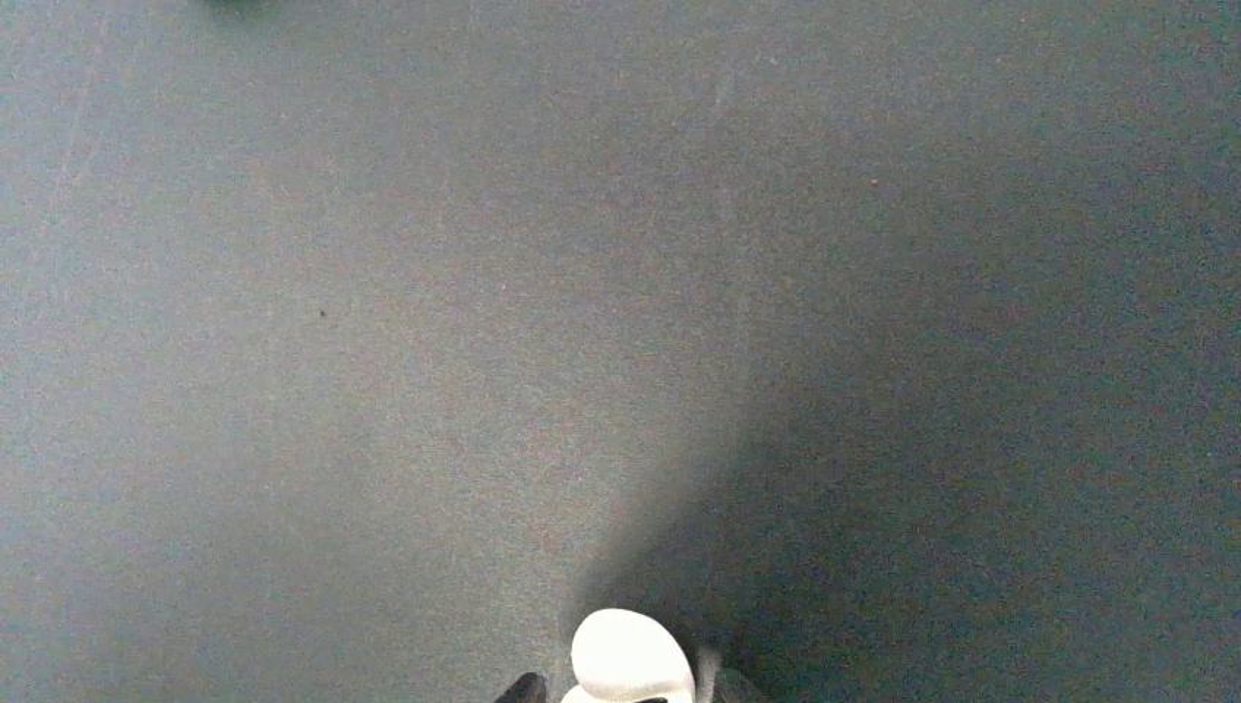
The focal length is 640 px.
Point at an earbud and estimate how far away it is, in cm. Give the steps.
Location: (631, 665)
Edge pixels: (571, 656), (685, 656)
Apparent size = 685 - 571 = 114 px
Physical size ~ 2.1 cm
Depth = focal length * physical size / apparent size = 640 * 2.1 / 114 = 11.8 cm
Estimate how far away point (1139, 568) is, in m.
0.087
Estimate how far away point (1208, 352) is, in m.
0.084
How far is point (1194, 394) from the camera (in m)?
0.085
